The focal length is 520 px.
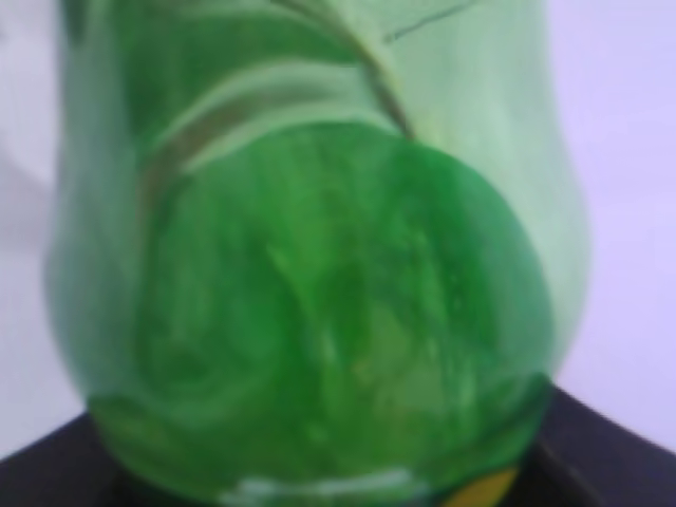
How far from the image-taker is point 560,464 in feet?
0.203

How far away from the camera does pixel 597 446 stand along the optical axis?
0.218 feet

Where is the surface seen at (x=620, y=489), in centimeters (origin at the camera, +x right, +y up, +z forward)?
(3.0, -2.7, 5.6)

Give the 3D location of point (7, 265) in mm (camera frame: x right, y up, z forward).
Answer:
(-179, -17, 282)

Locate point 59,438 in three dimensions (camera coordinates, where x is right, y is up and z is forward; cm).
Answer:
(-3.7, -2.7, 7.0)

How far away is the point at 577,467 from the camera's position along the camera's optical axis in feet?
0.200

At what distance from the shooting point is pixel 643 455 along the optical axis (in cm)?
6.4

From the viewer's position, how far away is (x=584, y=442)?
0.221 ft

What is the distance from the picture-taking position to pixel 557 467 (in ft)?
0.200

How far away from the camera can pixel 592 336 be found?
1.218 feet

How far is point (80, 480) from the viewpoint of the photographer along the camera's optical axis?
2.37 inches

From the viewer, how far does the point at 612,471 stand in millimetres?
60
